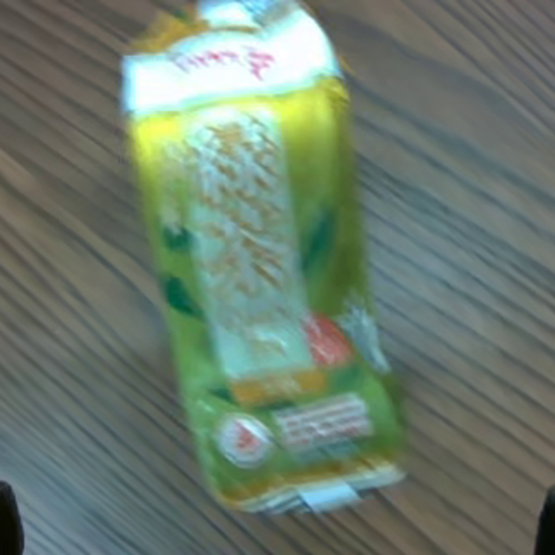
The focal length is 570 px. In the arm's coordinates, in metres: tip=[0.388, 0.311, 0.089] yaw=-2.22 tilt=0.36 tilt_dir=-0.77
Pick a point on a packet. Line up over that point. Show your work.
Packet: pixel (236, 103)
Going straight down, the gripper lands at: (267, 429)
Gap right in the picture ≈ -0.007 m
Gap up in the picture ≈ 0.086 m
Picture right, in the arm's axes = (cos(yaw), sin(yaw)) = (cos(-2.22), sin(-2.22)) = (-0.605, -0.797)
Picture up, in the arm's axes = (-sin(yaw), cos(yaw)) = (0.797, -0.605)
Move = gap right · picture right + gap up · picture up = -0.007 · (-0.605, -0.797) + 0.086 · (0.797, -0.605) = (0.073, -0.046) m
Goal = tip + move = (0.388, 0.311) + (0.073, -0.046) = (0.461, 0.265) m
Length of the move = √(0.073² + (-0.046)²) = 0.086 m
Lined up already (within 0.02 m)? 0.086 ≥ 0.02, so no
